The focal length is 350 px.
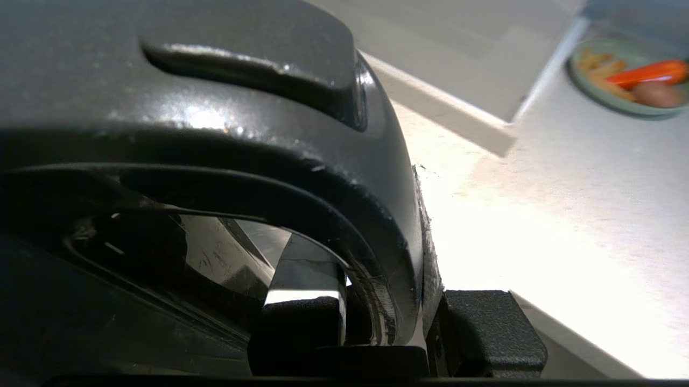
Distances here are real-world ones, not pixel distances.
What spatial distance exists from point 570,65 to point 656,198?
281 millimetres

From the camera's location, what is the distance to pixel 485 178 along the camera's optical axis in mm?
477

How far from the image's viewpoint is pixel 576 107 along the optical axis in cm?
57.8

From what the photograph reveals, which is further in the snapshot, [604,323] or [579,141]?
[579,141]

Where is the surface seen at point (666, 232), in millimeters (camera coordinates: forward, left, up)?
(434, -403, -44)

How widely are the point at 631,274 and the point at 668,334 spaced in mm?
65

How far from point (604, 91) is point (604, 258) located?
0.318m

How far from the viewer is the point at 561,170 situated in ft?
1.613

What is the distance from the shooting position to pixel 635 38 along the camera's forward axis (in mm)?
578

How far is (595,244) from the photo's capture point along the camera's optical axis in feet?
1.380

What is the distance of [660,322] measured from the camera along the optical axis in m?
0.366

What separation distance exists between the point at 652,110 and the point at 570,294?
0.371 meters

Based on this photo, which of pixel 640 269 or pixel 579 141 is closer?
pixel 640 269

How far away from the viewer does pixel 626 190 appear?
47.3 centimetres

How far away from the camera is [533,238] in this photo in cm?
42.3

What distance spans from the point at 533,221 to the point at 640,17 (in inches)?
16.21

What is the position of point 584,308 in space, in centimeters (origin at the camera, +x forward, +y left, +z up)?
(37.3, -25.8, -12.0)

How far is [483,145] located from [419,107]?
0.339 ft

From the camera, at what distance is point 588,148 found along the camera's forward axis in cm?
52.1

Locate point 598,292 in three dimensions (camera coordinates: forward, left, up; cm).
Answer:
(38.4, -28.1, -10.5)

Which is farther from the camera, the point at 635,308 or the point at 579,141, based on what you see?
the point at 579,141
